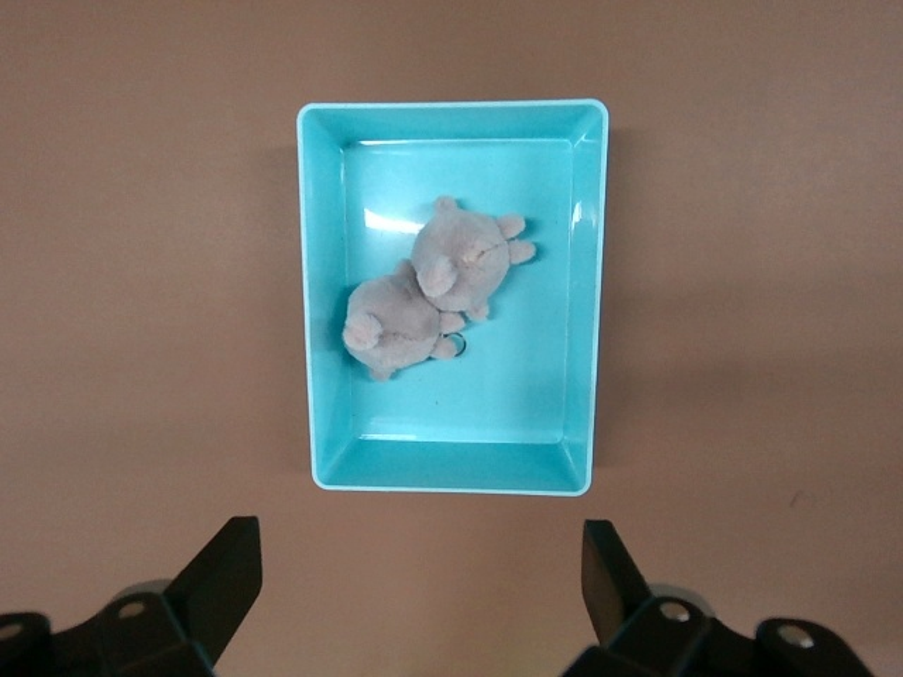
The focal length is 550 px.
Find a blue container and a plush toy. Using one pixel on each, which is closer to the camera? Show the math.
Blue container: at (494, 419), depth: about 56.5 cm
Plush toy: at (466, 253), depth: about 46.0 cm
Compare the depths: 46.0 < 56.5
Answer: plush toy
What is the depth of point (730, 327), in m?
0.536
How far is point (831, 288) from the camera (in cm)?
52.4
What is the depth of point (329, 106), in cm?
42.4
